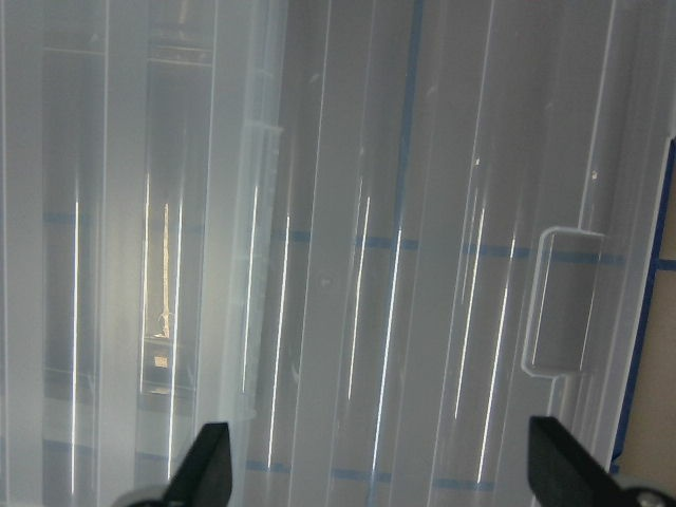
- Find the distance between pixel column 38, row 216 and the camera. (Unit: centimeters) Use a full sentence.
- Pixel column 38, row 216 is at a depth of 46.5 centimeters.
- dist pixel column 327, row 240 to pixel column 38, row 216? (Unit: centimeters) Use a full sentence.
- A string stretched from pixel column 327, row 240 to pixel column 38, row 216 would measure 27.6 centimeters.
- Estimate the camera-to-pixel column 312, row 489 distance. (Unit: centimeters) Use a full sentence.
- From the lens, pixel column 312, row 489 is about 50.1 centimeters away.
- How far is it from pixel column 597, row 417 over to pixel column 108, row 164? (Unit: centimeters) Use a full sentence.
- In the real scene, pixel column 597, row 417 and pixel column 108, row 164 are separated by 52.6 centimeters, point to point.
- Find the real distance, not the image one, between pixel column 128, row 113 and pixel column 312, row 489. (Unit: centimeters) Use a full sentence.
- distance from pixel column 128, row 113 to pixel column 312, row 489 is roughly 40.7 centimeters
